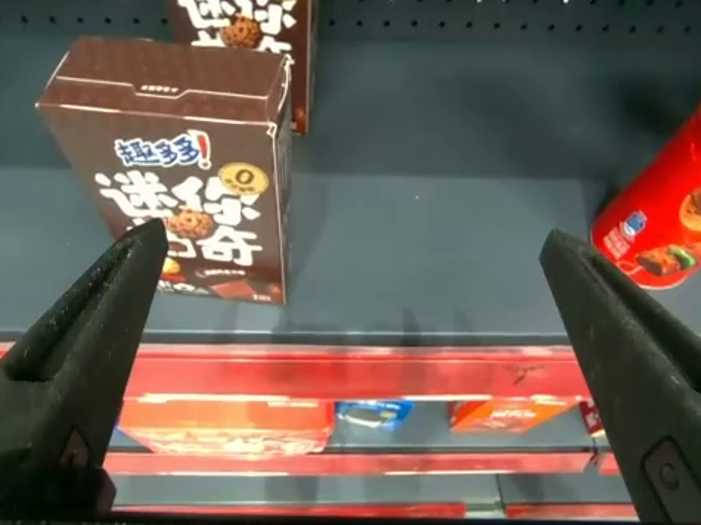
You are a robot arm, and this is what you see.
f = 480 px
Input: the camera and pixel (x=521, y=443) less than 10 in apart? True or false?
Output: False
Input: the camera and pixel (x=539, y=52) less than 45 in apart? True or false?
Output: True
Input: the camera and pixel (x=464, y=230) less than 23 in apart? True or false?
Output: True
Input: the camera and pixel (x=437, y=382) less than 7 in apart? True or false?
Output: False
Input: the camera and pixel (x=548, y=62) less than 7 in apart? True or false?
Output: False
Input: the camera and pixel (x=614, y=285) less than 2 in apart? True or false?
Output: False
